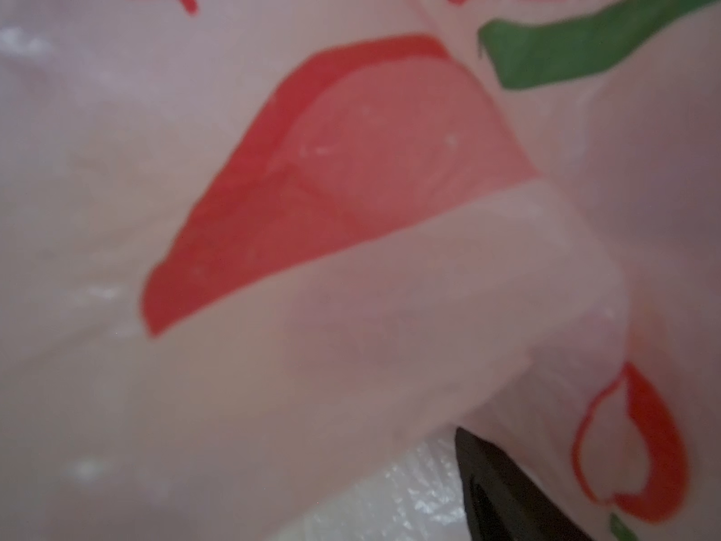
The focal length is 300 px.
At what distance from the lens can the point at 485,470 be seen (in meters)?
0.075

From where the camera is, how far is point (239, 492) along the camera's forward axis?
5.77 inches

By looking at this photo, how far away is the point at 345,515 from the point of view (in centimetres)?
12.9

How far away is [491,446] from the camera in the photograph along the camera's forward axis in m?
0.084

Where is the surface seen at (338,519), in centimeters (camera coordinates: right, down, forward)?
(-1.0, 9.8, 13.0)

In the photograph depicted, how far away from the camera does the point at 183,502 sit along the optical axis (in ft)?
0.203

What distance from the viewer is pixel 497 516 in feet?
0.222

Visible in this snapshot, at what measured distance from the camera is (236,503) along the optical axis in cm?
14.5

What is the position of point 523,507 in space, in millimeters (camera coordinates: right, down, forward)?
(33, 45, 65)

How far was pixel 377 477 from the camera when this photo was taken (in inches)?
4.99

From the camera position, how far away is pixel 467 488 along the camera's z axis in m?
0.084

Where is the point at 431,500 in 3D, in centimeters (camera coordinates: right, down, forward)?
(2.6, 8.1, 11.9)
